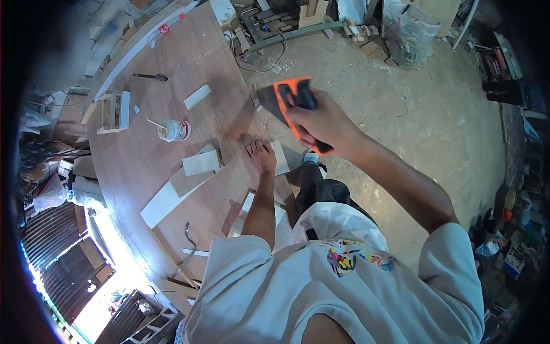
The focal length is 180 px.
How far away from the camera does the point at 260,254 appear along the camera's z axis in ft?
0.97

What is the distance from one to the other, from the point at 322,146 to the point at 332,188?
318mm

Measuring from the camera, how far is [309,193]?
21.81 inches

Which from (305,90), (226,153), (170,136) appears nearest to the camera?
(305,90)

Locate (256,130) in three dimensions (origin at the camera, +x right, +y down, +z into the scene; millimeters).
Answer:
(-102, -171, 612)

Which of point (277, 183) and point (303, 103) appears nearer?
point (303, 103)

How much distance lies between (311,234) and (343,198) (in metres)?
0.17

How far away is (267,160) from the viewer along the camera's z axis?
57.6 centimetres

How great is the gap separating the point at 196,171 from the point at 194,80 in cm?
37.5

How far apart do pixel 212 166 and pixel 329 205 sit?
0.42 metres

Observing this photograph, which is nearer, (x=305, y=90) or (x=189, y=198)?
(x=305, y=90)

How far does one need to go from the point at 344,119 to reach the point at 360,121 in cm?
128.1

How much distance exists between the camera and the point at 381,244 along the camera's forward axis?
0.46 meters

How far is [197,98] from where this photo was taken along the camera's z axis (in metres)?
0.56

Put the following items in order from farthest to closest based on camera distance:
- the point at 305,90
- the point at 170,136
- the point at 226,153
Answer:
the point at 226,153 → the point at 170,136 → the point at 305,90

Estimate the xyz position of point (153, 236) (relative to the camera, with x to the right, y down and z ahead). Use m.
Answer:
(-0.727, 0.322, 0.740)

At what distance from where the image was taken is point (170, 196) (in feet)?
2.19

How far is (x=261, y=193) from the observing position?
0.49 m

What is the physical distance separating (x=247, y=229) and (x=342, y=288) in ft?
0.81

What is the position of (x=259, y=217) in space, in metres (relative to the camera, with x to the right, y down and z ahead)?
(-0.059, 0.094, 0.410)

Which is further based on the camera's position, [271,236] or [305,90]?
[271,236]

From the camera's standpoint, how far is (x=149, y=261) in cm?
79.4

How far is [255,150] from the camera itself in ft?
1.87
